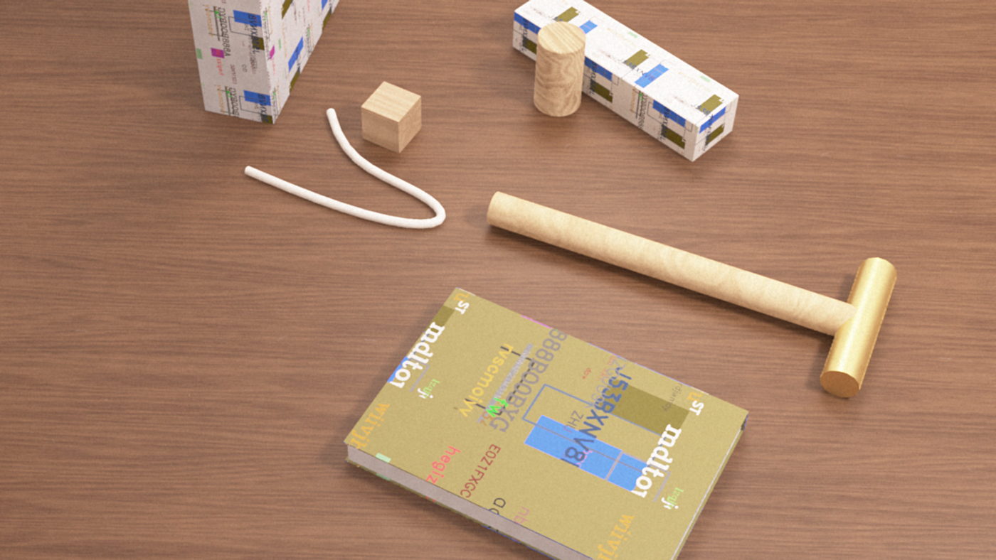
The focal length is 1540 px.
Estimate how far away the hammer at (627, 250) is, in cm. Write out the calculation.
Physical size: about 28.9 cm
Opposite edges: (489, 205), (877, 333)
Size in the image = sqrt((877 - 489)^2 + (333 - 205)^2) = 409 px
Distance from the camera = focal length * physical size / size in the image = 1540 * 28.9 / 409 = 108.8 cm
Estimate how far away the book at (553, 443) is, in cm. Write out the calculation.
Physical size: about 22.1 cm
Opposite edges: (392, 375), (703, 507)
Size in the image = sqrt((703 - 392)^2 + (507 - 375)^2) = 338 px
Distance from the camera = focal length * physical size / size in the image = 1540 * 22.1 / 338 = 100.7 cm
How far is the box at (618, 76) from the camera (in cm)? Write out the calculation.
Physical size: about 6.1 cm
Opposite edges: (602, 103), (643, 38)
Size in the image = sqrt((643 - 602)^2 + (103 - 38)^2) = 77 px
Distance from the camera = focal length * physical size / size in the image = 1540 * 6.1 / 77 = 122.0 cm
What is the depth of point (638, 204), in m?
1.161
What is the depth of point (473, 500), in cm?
96.0
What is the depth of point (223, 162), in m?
1.177
